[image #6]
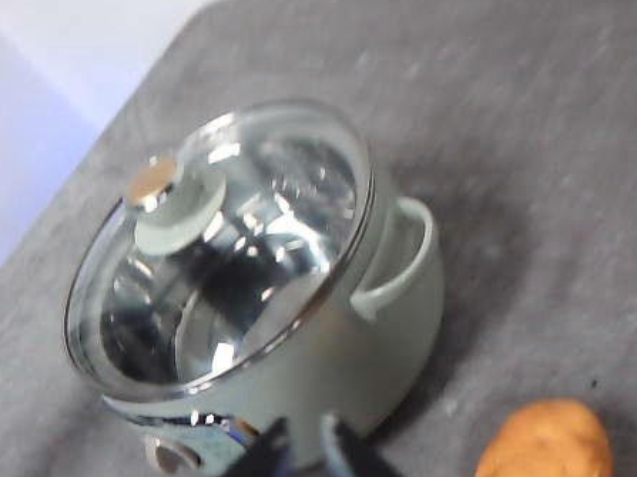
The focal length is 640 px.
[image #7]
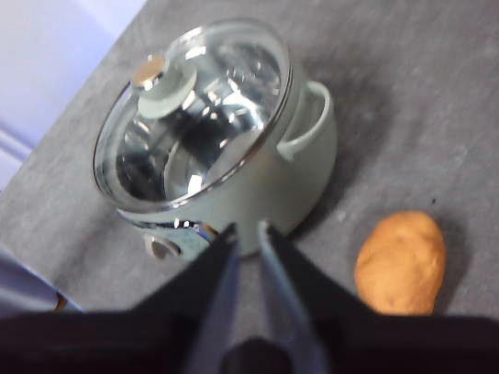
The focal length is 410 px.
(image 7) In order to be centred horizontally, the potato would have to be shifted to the left.
